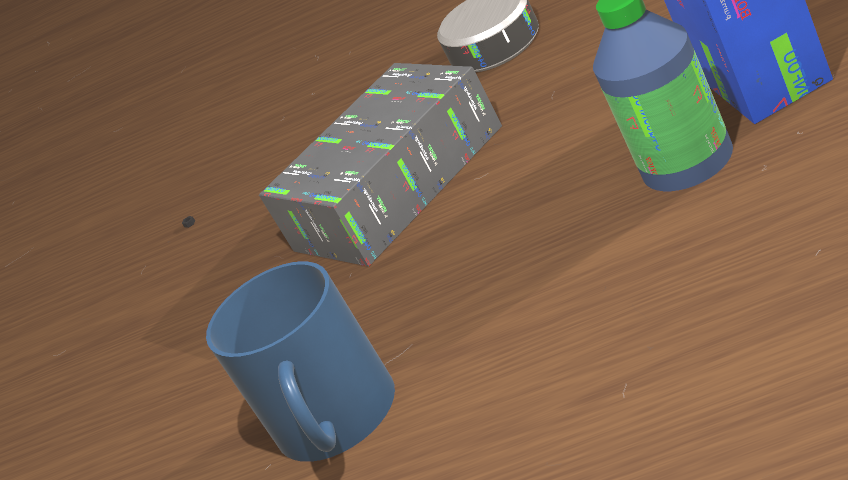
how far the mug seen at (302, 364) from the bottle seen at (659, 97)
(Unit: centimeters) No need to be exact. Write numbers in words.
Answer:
twenty-nine centimetres
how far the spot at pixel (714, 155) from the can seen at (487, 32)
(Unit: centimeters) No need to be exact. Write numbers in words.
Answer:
thirty-one centimetres
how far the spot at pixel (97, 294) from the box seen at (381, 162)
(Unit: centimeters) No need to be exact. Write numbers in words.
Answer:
thirty-one centimetres
